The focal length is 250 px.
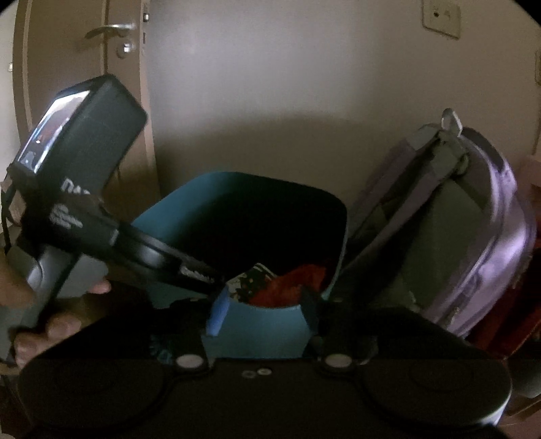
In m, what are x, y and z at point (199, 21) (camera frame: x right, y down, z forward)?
(-0.171, -0.515, 0.436)

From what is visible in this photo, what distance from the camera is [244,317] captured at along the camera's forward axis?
0.582ft

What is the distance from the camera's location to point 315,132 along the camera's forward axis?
50.9cm

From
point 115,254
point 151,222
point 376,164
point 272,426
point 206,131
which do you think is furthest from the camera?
point 206,131

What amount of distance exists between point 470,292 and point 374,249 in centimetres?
15.3

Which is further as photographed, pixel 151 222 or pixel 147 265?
pixel 151 222

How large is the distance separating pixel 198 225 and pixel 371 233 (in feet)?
0.928

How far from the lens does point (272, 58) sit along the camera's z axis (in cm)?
44.9

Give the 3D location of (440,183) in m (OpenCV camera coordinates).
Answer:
(0.199, -0.055, 0.237)

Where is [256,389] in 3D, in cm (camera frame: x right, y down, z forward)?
(-0.3, 3.5, 4.7)

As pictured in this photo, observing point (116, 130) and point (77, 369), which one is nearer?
point (77, 369)

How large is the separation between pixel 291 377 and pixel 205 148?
0.662 meters

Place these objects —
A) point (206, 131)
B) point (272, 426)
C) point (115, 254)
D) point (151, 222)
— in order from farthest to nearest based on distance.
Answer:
point (206, 131)
point (151, 222)
point (115, 254)
point (272, 426)

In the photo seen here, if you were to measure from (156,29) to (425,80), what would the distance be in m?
0.680

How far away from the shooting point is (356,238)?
0.421 meters

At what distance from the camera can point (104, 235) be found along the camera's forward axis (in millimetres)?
97

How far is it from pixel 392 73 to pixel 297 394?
1.736 feet

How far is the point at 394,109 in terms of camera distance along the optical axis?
0.413 metres

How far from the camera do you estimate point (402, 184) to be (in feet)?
1.108

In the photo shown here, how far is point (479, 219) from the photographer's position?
0.179 m

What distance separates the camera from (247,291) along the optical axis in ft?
1.221

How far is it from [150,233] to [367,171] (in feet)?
1.471

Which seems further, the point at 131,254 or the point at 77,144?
the point at 131,254
